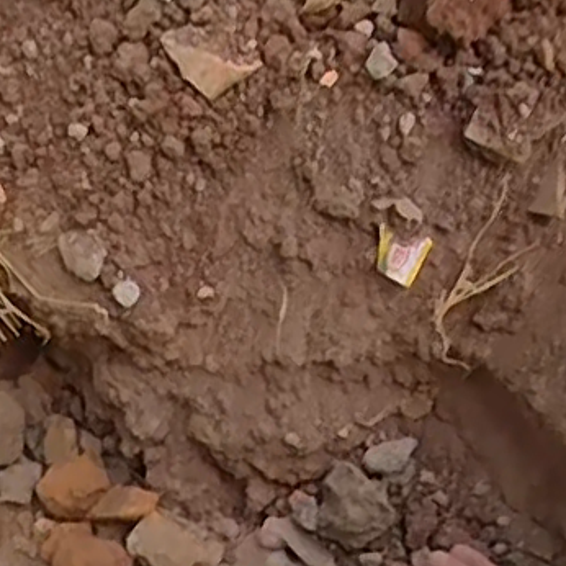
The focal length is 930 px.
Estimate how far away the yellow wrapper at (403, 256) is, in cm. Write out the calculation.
Endpoints: (416, 235), (402, 288)
Actual size ≈ 3.5 cm
Size in the image = √((416 - 402)² + (288 - 235)²) = 55 px
Depth = focal length · actual size / size in the image = 930 · 3.5 / 55 = 59.2 cm
